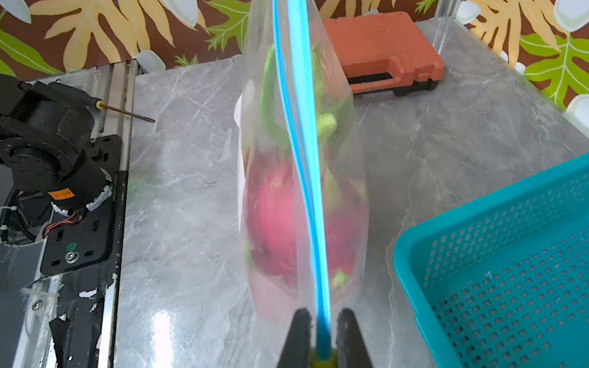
Measure how much further back point (118, 178) is relative to point (504, 197). Answer: 7 in
Is distance camera to point (504, 217) smaller than 5.6 in? Answer yes or no. Answer: no
For point (551, 68) and point (570, 149), which is farther from the camera? Answer: point (551, 68)
I'd like the distance from the camera to point (337, 347). Answer: 3 in
Q: distance between point (570, 149) and point (504, 197)? Answer: 11 in
What depth would a depth sensor at the camera report for point (502, 45)? Answer: 24 in
